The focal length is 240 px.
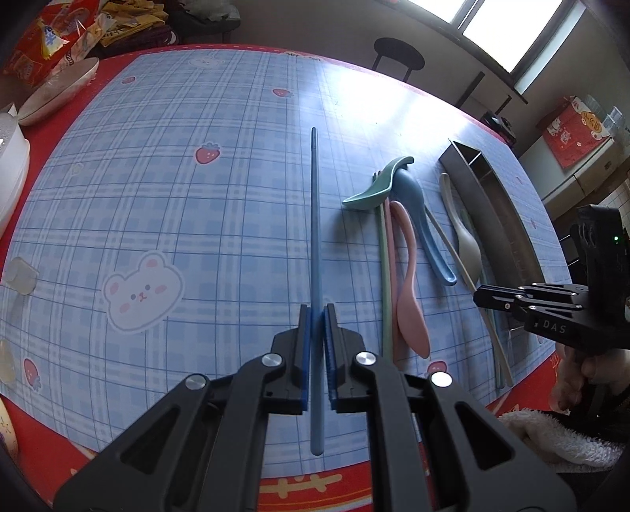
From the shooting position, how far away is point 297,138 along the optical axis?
0.802 feet

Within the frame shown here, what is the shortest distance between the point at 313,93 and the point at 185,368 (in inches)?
14.39

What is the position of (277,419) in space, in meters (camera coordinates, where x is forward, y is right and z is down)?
(0.133, -0.025, 0.107)

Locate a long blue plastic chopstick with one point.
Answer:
(314, 221)

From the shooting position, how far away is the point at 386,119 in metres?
0.324

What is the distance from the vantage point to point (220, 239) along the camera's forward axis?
0.174 meters

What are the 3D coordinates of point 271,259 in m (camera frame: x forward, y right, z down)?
(0.179, -0.033, 0.003)

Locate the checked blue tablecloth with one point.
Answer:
(188,205)

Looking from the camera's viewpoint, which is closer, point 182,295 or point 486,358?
point 182,295

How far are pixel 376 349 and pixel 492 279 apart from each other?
19.7cm

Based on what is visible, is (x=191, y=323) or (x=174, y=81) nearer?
(x=191, y=323)

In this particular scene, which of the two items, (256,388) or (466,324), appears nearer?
(256,388)

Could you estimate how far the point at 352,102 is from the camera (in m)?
0.319

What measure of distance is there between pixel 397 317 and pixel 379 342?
0.079ft

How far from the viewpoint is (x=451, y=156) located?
292 millimetres

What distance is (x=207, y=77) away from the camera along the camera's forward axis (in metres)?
0.261

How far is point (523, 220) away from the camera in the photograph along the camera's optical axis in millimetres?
356

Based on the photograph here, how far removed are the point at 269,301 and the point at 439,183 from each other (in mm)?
258

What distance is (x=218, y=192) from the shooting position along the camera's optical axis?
0.190 meters
